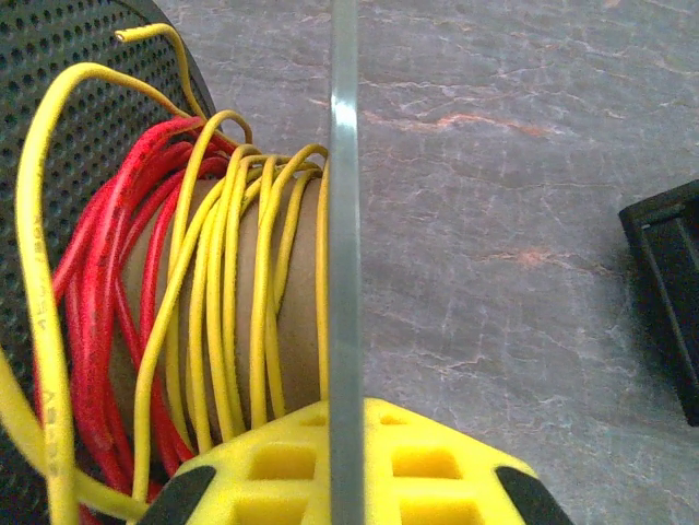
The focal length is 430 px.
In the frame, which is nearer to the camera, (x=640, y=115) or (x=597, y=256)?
(x=597, y=256)

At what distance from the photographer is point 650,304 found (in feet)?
0.841

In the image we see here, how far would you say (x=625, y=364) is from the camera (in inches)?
9.53

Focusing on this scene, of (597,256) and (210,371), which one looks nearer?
(210,371)

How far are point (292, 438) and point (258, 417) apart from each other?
0.029 meters

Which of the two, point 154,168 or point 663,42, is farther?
point 663,42

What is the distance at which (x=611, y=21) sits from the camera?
0.352 metres

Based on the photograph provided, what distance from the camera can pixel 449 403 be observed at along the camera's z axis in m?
0.231

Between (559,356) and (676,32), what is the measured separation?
0.303 meters

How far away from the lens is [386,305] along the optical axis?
9.85 inches

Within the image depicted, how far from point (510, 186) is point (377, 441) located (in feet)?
0.816

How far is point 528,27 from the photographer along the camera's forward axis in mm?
344

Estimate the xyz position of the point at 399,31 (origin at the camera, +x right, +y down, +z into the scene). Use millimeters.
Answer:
(36, -180, 337)

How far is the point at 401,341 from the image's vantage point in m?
0.242

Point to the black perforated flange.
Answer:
(76, 109)

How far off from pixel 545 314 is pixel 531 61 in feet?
0.667

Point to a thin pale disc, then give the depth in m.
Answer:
(345, 219), 0.057 m

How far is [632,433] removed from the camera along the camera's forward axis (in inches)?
8.98

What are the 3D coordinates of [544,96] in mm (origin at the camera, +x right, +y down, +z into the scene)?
(142, -121, 316)
